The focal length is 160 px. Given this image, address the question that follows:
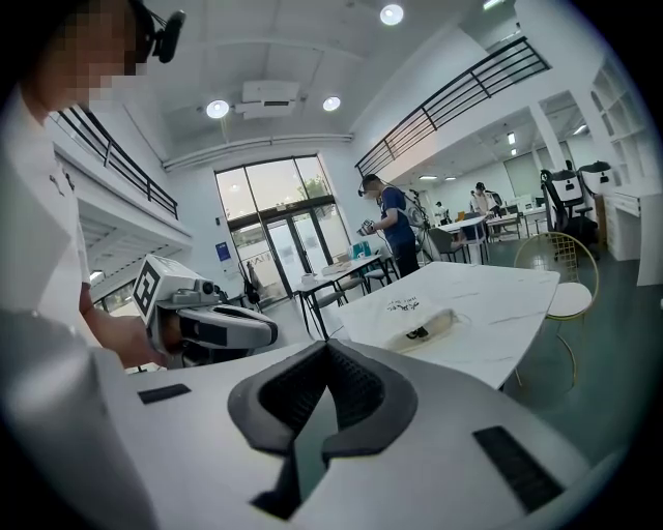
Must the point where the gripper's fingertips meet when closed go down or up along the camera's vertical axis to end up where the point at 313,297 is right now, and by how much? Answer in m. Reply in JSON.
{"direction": "down", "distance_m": 0.339}

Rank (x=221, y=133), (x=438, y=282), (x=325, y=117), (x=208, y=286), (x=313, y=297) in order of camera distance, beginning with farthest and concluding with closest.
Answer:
(x=325, y=117) → (x=221, y=133) → (x=313, y=297) → (x=438, y=282) → (x=208, y=286)

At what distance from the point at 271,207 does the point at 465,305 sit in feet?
16.108

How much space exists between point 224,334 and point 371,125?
20.970 ft

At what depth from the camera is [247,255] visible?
159.70 inches

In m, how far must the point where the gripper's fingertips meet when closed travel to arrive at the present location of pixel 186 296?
0.160

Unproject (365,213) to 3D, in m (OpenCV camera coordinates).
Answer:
(1.376, -1.781, 5.545)

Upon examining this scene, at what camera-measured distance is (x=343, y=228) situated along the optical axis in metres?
5.441

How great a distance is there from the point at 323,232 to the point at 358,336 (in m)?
4.769

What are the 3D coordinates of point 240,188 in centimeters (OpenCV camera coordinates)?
(-259.2, -218.7, 408.5)

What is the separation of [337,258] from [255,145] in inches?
171.75

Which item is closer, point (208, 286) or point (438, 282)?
point (208, 286)

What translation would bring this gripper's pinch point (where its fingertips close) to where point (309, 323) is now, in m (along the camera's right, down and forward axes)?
(-0.312, 1.008, 2.479)

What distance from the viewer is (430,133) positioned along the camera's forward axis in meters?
2.885

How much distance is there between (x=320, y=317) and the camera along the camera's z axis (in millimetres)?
1668

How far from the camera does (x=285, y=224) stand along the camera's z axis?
462.7 cm

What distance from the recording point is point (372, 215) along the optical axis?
5.663 metres

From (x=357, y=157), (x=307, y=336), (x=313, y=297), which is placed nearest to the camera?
(x=313, y=297)

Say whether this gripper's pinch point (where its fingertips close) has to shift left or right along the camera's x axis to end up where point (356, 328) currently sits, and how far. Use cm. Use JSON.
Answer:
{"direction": "right", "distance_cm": 12.1}

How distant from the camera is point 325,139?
4.673 metres

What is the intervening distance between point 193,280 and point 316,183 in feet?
18.657

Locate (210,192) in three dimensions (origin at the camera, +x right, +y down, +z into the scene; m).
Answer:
(-3.281, -1.969, 3.583)

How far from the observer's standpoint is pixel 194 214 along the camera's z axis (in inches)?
132.22

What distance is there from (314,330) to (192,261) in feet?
11.680

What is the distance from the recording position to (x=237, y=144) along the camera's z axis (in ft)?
11.031

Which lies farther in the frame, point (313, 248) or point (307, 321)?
point (313, 248)

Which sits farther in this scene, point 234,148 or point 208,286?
point 234,148
